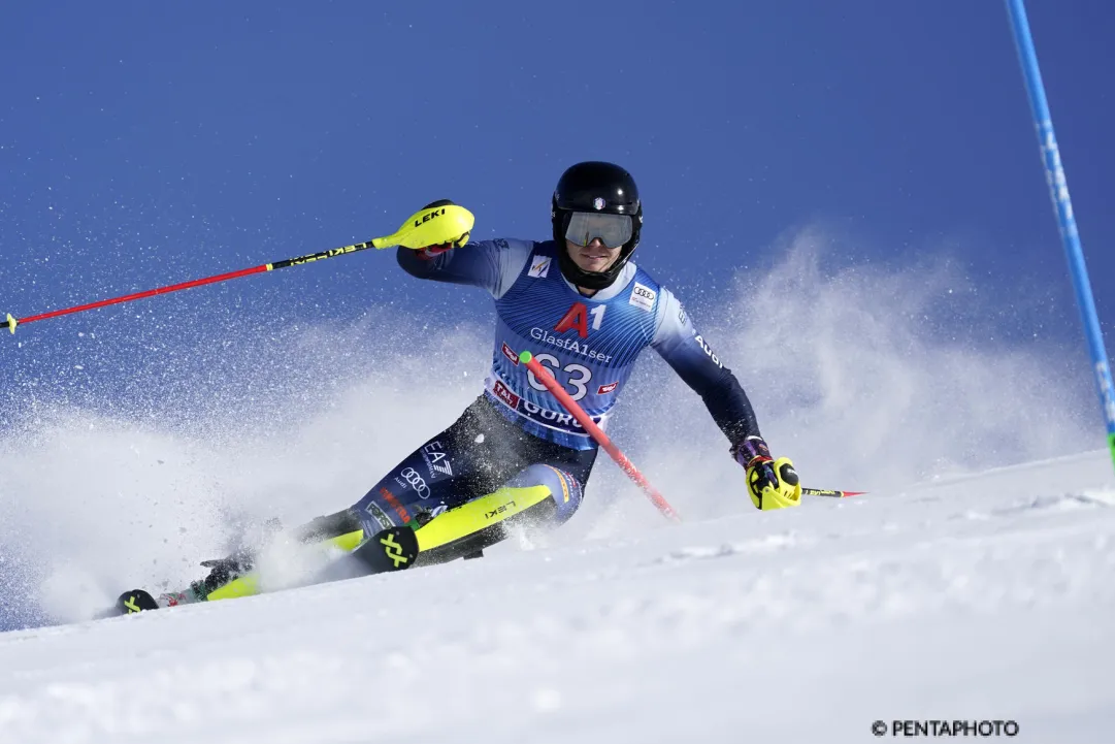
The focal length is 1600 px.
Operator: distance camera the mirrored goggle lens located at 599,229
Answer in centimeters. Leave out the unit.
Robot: 383.3
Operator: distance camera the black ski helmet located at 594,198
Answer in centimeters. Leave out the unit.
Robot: 382.1
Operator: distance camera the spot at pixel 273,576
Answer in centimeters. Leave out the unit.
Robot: 367.7
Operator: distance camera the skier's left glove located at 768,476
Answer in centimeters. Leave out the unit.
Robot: 375.8
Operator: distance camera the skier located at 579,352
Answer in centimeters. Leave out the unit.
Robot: 394.9
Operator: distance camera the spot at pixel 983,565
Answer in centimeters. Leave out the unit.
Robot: 213.4
